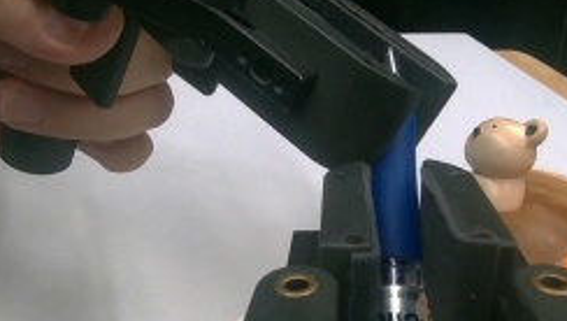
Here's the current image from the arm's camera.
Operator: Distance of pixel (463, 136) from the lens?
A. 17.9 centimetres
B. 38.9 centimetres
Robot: B. 38.9 centimetres
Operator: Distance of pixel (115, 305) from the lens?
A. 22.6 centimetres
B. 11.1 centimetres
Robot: A. 22.6 centimetres
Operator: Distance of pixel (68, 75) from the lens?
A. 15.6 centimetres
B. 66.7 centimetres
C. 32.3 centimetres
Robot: A. 15.6 centimetres
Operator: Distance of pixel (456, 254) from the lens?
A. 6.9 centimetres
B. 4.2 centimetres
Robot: A. 6.9 centimetres
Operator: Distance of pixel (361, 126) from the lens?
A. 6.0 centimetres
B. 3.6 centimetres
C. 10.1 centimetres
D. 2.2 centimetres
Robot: C. 10.1 centimetres
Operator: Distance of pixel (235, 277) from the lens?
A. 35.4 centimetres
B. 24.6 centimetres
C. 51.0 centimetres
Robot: B. 24.6 centimetres
